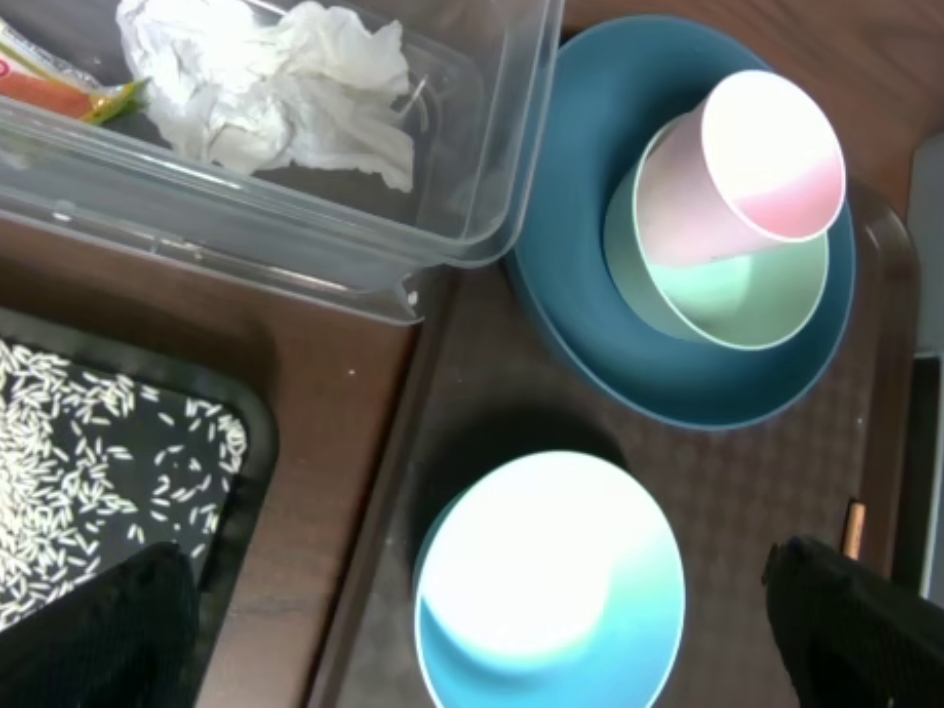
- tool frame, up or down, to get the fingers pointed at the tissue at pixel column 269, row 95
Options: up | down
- up
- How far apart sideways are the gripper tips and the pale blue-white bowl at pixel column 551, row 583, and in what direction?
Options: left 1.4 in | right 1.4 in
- right 1.4 in
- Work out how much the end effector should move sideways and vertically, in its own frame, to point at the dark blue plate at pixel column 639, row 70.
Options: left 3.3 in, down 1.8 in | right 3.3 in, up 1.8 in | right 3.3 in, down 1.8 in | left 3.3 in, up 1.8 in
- right 3.3 in, up 1.8 in
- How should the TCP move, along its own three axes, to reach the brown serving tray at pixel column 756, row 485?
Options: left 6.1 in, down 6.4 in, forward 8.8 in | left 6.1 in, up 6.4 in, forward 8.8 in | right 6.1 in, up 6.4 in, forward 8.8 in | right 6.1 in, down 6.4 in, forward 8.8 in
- right 6.1 in, down 6.4 in, forward 8.8 in
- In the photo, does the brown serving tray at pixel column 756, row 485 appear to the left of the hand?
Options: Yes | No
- No
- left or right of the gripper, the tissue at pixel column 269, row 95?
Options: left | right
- left
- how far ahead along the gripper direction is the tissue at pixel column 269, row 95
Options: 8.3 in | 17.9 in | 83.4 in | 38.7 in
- 8.3 in
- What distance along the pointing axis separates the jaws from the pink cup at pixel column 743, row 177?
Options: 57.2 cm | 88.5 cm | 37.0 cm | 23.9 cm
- 23.9 cm
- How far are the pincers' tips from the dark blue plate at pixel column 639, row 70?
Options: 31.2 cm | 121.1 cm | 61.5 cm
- 31.2 cm
